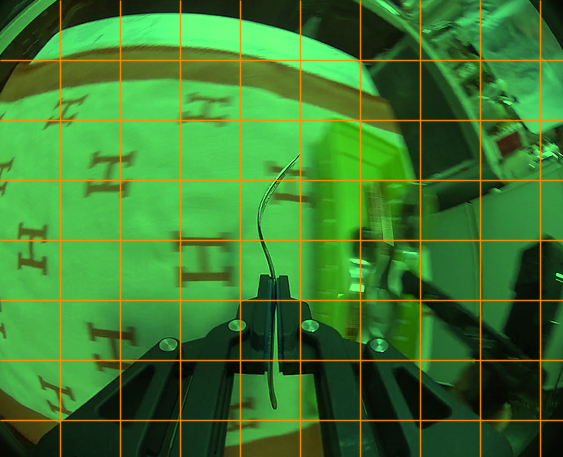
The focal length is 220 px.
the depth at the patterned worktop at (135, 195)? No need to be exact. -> 15 cm
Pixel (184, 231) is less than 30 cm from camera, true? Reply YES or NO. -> YES
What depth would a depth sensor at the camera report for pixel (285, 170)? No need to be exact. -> 21 cm
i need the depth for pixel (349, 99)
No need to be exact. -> 29 cm
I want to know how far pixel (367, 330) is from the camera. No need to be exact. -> 19 cm
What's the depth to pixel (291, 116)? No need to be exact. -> 23 cm
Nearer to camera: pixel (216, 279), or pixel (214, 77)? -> pixel (216, 279)
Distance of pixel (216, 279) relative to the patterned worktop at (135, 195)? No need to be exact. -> 10 cm
